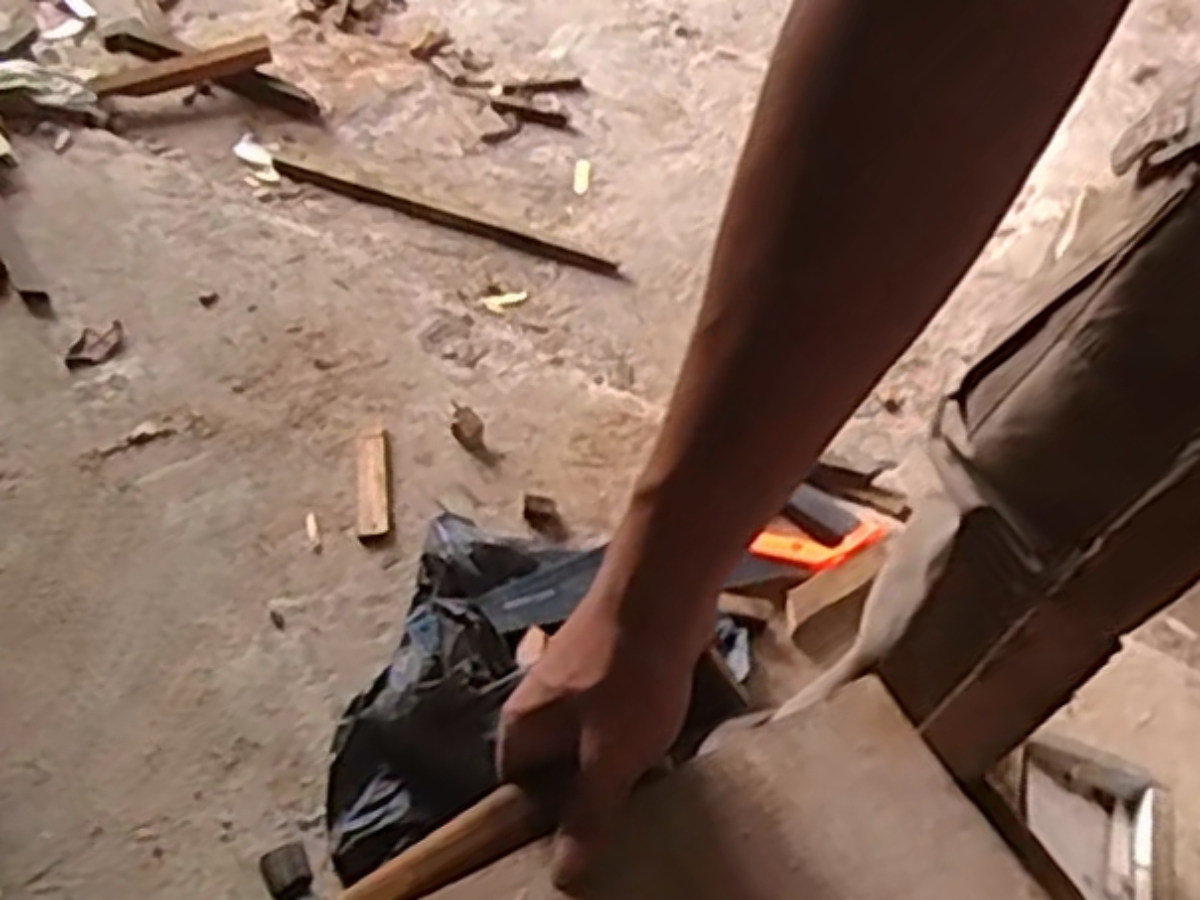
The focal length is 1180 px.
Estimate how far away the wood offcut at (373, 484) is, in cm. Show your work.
Edge pixels: (373, 426), (373, 540)
Physical size ≈ 10.9 cm
Size in the image = 540 − 426 = 114 px
Distance from the camera = focal length × physical size ÷ size in the image = 1180 × 10.9 ÷ 114 = 112.8 cm
